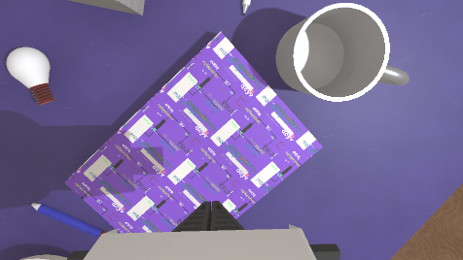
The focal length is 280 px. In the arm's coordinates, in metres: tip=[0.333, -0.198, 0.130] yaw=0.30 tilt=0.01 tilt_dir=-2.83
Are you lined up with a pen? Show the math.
Pen: pixel (68, 219)
Where the gripper would land: (218, 154)
Offset right in the picture: about -0.166 m
Offset up in the picture: about -0.076 m
Picture right, in the arm's axes = (cos(yaw), sin(yaw)) = (cos(0.30), sin(0.30)) = (0.955, 0.296)
Picture up, in the arm's axes = (-sin(yaw), cos(yaw)) = (-0.296, 0.955)
Move = offset right * picture right + offset up * picture up = -0.166 * (0.955, 0.296) + (-0.076) * (-0.296, 0.955) = (-0.136, -0.122) m
Target = tip + move = (0.333, -0.198) + (-0.136, -0.122) = (0.197, -0.320) m
Distance to move = sqrt((-0.136)^2 + (-0.122)^2) = 0.183 m
Lined up (within 0.02 m)? 0.183 >= 0.02, so no
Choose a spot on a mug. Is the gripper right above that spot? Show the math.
Mug: pixel (338, 53)
Where the gripper would land: (218, 154)
Offset right in the picture: about 0.120 m
Offset up in the picture: about 0.095 m
Picture right, in the arm's axes = (cos(yaw), sin(yaw)) = (cos(0.30), sin(0.30)) = (0.955, 0.296)
Picture up, in the arm's axes = (-sin(yaw), cos(yaw)) = (-0.296, 0.955)
Move = offset right * picture right + offset up * picture up = 0.120 * (0.955, 0.296) + 0.095 * (-0.296, 0.955) = (0.086, 0.126) m
Target = tip + move = (0.333, -0.198) + (0.086, 0.126) = (0.419, -0.072) m
Distance to move = sqrt(0.086^2 + 0.126^2) = 0.153 m
Lined up (within 0.02 m)? 0.153 >= 0.02, so no
